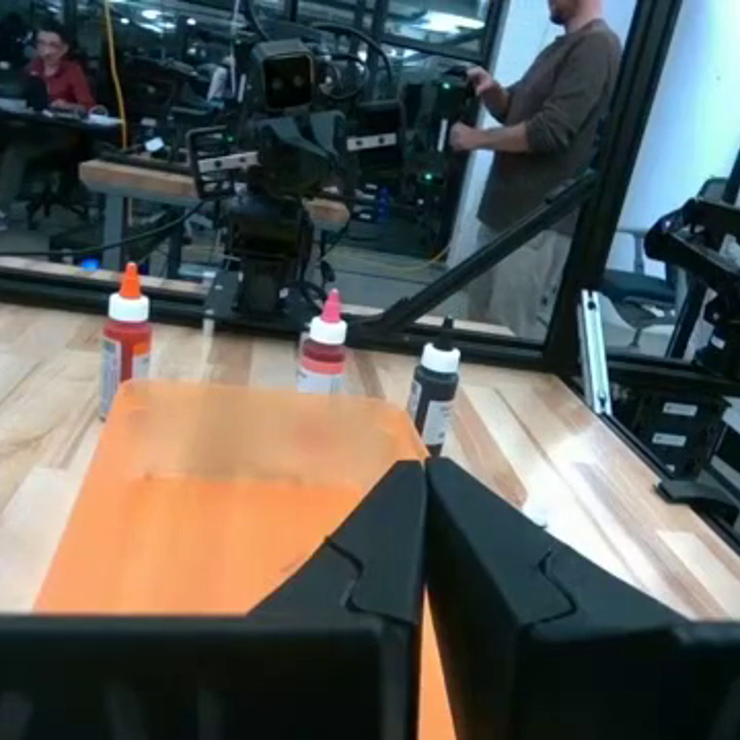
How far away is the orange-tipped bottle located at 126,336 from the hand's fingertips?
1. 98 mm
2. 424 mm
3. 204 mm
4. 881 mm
2
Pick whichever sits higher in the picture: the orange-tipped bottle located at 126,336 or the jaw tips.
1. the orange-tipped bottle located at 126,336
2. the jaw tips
1
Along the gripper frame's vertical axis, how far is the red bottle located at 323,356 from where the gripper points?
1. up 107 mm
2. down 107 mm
2
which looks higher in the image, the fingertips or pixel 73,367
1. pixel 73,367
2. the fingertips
1
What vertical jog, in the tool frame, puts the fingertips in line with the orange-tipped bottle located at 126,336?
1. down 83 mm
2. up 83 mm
1
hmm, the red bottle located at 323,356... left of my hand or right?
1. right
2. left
2
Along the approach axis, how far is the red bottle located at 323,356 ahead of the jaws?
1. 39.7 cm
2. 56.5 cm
1
